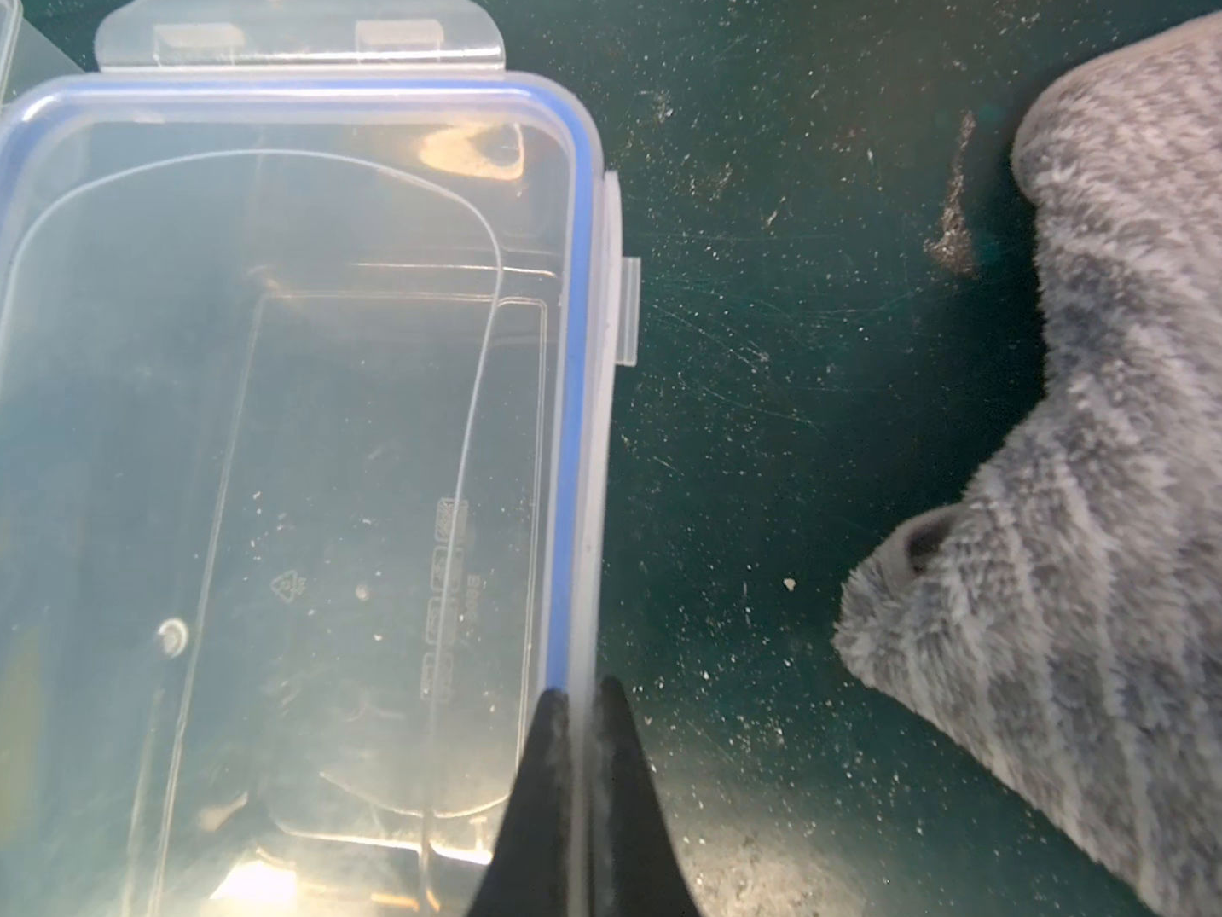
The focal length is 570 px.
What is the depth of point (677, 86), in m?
0.22
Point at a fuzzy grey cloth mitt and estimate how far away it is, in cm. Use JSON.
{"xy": [1172, 413], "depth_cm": 11.8}
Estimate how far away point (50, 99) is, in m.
0.12
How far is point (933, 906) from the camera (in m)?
0.15
